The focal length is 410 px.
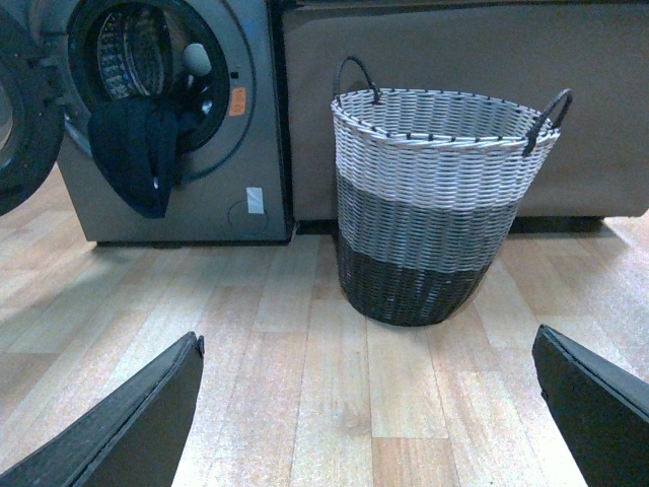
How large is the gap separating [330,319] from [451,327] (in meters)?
0.27

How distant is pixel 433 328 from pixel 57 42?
101.4cm

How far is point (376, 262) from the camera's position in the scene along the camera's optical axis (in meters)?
0.81

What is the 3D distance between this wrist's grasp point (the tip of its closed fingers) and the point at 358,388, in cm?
69.2

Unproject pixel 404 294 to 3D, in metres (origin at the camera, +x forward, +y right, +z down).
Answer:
(0.817, 0.160, 0.094)

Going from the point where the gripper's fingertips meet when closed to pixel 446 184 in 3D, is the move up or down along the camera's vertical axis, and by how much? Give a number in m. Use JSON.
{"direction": "up", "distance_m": 0.131}

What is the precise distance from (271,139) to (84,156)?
1.537 feet

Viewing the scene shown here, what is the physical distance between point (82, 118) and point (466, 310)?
0.99 meters

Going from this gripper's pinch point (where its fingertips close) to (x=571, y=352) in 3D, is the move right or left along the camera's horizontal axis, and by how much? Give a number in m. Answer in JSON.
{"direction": "right", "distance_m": 0.046}

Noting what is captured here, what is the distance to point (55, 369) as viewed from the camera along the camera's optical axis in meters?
0.80

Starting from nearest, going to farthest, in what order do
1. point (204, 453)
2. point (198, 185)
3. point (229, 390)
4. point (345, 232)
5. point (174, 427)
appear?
point (174, 427) → point (204, 453) → point (229, 390) → point (345, 232) → point (198, 185)

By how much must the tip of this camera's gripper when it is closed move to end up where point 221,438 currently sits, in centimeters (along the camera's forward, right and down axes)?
(55.7, -17.7, 28.9)

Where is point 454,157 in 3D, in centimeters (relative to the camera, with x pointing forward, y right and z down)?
(64.7, 20.9, -14.6)

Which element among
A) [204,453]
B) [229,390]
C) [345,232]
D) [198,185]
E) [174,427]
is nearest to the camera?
[174,427]

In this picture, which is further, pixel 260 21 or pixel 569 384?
pixel 260 21

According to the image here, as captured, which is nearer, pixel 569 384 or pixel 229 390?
pixel 569 384

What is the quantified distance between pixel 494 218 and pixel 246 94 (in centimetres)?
59.0

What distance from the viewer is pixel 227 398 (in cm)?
73.0

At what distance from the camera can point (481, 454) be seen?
623 mm

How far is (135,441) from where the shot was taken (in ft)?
0.24

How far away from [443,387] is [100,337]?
722 mm

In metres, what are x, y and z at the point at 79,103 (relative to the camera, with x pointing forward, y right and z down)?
(0.905, -0.555, -0.327)

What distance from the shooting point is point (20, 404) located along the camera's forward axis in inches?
28.43

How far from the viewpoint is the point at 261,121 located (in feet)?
3.06

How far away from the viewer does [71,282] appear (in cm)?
104.1

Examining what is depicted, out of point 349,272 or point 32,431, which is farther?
point 349,272

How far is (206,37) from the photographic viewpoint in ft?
2.81
